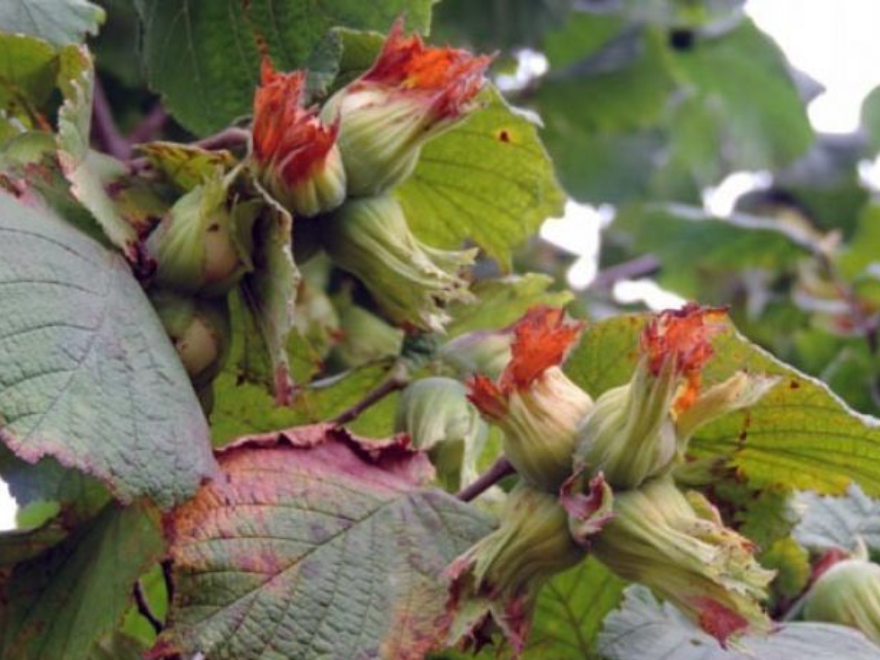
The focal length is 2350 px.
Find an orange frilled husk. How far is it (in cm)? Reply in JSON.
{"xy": [427, 72], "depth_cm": 50.9}
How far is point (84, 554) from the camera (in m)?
0.52
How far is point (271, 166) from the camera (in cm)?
49.2
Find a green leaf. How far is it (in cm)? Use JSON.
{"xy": [62, 340], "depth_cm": 46.4}
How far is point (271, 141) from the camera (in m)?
0.49
